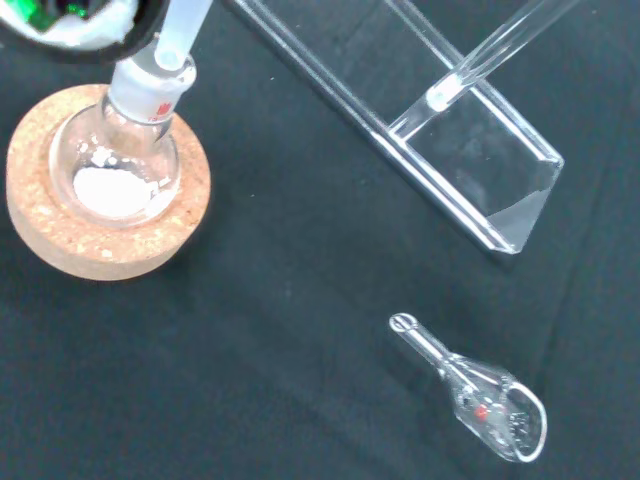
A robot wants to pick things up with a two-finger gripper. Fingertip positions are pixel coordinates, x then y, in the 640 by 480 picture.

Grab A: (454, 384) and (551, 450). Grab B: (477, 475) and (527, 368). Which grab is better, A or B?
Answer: B

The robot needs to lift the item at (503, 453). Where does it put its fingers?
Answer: [[445, 414], [482, 351]]

